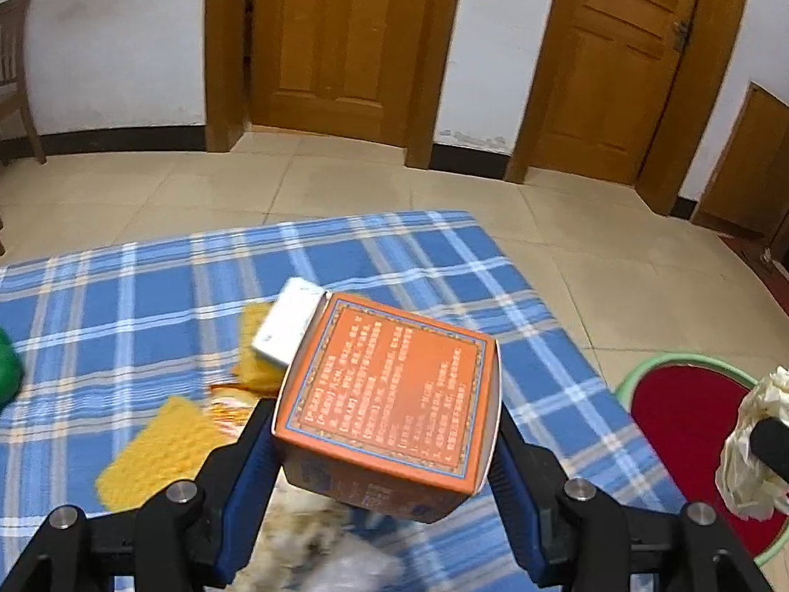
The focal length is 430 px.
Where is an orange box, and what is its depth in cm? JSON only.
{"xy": [389, 398], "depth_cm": 9.6}
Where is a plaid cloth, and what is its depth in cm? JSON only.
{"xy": [113, 331], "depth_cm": 27.8}
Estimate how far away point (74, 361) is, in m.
0.252
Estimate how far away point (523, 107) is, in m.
1.614
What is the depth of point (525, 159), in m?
1.782
